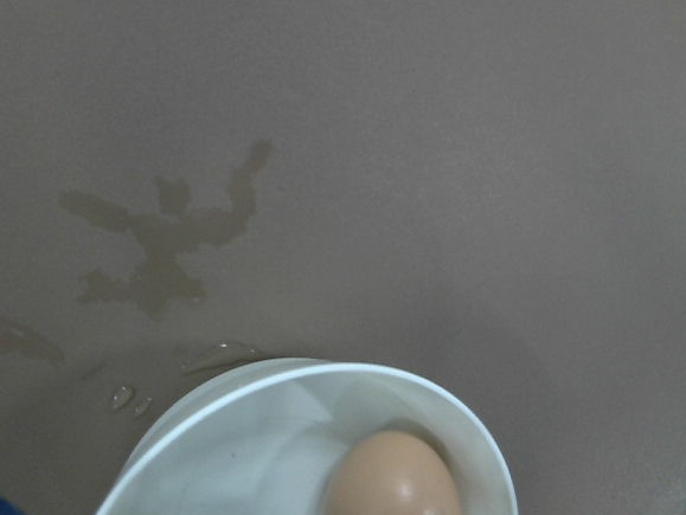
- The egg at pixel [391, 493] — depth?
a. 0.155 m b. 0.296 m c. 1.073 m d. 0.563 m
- a. 0.155 m
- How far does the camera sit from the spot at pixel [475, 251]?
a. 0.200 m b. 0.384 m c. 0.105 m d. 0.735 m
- a. 0.200 m
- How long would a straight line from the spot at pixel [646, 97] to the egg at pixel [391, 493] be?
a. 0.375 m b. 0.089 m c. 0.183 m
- c. 0.183 m
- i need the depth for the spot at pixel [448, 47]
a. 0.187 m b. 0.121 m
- a. 0.187 m
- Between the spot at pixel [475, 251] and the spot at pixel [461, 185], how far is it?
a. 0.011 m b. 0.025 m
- b. 0.025 m
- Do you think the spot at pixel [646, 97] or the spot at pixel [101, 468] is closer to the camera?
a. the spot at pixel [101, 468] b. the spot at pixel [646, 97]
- a. the spot at pixel [101, 468]
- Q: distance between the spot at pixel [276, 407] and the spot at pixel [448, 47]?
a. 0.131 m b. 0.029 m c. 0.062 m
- a. 0.131 m
